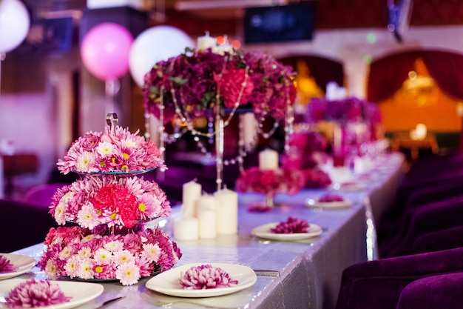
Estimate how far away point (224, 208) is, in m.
2.807
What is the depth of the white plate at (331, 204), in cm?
376.4
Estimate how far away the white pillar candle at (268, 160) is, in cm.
395.9
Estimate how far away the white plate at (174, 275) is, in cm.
176.4
